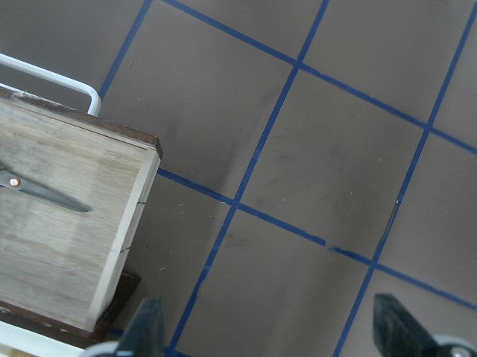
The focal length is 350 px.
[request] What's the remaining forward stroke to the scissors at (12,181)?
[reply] 20.7 cm.
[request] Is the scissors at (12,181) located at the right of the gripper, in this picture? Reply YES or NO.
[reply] NO
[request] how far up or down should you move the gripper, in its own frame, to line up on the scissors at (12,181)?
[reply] Up: 3.4 cm.
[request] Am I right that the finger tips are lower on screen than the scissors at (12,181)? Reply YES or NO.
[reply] YES.
